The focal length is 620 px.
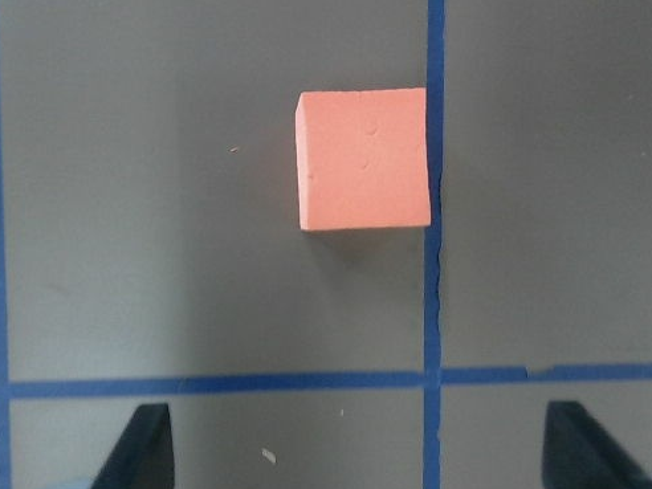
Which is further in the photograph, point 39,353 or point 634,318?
point 634,318

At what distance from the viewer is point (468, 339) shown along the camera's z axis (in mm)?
357

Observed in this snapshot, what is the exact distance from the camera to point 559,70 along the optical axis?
1.178ft

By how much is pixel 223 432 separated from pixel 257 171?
149mm

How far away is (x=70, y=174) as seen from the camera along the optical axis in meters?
0.339

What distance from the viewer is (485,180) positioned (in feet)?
1.170

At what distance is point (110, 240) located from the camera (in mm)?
341

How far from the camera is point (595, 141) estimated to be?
0.361m

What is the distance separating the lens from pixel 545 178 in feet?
1.178

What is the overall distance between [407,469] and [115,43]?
0.952 feet

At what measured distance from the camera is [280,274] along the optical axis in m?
0.349

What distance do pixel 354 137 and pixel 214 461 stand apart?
7.79 inches

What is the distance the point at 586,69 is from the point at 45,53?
301 millimetres

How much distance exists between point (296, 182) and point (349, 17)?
0.096 meters

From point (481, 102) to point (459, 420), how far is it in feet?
0.599

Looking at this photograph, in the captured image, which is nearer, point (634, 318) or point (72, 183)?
point (72, 183)

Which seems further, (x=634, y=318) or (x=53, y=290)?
(x=634, y=318)

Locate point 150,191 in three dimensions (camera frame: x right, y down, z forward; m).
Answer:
(-0.097, -0.029, 0.342)

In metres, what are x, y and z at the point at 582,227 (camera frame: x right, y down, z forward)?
(0.148, -0.010, 0.361)

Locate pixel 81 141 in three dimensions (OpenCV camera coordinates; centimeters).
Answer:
(-13.4, -5.7, 33.9)

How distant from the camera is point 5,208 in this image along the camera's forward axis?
0.336 metres
